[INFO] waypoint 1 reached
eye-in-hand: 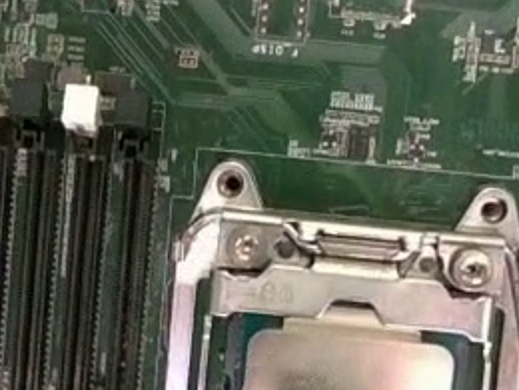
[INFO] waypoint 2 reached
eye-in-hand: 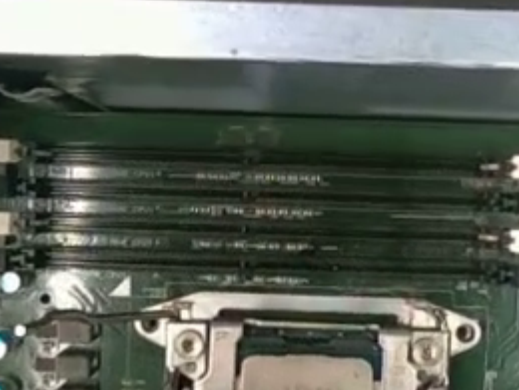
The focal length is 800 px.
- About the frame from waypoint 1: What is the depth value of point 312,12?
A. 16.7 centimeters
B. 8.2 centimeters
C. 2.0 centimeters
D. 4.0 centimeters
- A
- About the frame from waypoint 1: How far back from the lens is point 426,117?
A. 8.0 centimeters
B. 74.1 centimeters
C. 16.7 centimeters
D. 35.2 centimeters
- C
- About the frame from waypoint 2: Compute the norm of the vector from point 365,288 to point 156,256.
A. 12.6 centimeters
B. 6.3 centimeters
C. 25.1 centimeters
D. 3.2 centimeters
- B
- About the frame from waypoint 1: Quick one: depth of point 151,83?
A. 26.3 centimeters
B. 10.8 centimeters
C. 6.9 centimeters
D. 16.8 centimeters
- D
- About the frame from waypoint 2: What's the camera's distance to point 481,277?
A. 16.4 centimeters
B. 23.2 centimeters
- B
